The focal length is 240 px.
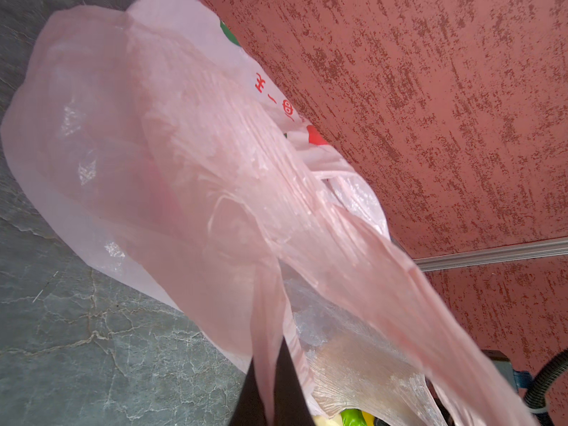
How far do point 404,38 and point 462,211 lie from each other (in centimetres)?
48.6

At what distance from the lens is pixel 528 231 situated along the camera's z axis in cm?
70.5

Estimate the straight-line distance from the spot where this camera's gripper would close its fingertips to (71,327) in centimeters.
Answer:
20.0

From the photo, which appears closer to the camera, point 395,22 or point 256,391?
point 256,391

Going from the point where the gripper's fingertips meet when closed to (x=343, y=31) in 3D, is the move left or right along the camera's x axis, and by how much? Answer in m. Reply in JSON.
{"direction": "right", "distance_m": 0.105}

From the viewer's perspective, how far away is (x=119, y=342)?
21.0cm

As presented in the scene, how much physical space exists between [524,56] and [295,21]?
1.200 ft

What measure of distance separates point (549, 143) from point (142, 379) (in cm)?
75.9

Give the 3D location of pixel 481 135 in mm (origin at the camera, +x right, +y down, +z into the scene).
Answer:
(401, -147, 509)

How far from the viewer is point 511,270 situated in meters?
0.77

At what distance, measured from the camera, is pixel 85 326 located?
7.72 inches

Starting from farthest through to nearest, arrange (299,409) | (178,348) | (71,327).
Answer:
(178,348) → (71,327) → (299,409)

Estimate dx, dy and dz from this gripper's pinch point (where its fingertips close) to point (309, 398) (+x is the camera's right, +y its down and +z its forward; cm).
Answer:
(2.6, 9.2, 10.4)

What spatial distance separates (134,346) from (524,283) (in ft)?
3.22

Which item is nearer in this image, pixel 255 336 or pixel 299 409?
pixel 299 409

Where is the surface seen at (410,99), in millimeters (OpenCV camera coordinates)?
(245, -206, 480)

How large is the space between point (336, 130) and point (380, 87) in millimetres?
123

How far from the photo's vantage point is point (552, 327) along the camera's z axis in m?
0.66

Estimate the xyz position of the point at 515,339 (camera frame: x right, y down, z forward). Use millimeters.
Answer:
(626, 321, 686)

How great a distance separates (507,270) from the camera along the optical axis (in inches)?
30.45

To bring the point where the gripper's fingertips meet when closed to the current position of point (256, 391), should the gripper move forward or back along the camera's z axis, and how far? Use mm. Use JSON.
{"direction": "back", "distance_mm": 27}

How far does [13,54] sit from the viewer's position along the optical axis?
0.20 m

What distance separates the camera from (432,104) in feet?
1.57

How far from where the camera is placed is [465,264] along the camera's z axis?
33.17 inches

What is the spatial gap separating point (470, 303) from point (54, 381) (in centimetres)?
98.7

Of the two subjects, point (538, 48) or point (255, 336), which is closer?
point (255, 336)

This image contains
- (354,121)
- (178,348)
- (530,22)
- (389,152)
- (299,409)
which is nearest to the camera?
(299,409)
